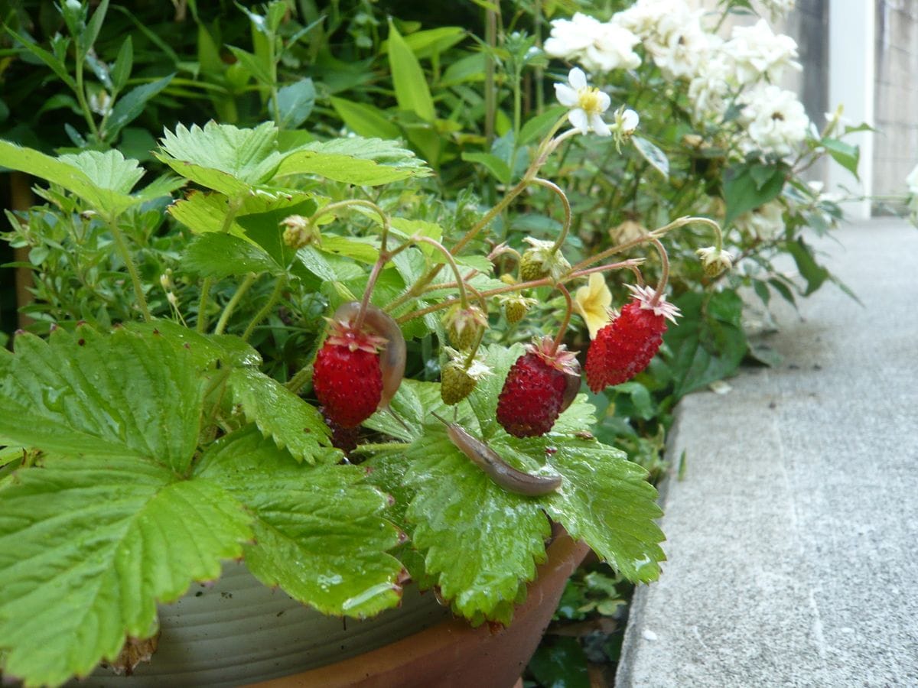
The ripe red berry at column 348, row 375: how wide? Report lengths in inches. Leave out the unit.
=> 0.4
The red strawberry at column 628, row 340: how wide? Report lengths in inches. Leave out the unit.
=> 0.4
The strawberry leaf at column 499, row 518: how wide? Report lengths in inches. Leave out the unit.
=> 2.2
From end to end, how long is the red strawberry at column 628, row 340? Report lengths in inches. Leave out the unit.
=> 0.8
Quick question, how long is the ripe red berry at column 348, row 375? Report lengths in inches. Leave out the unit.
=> 0.7
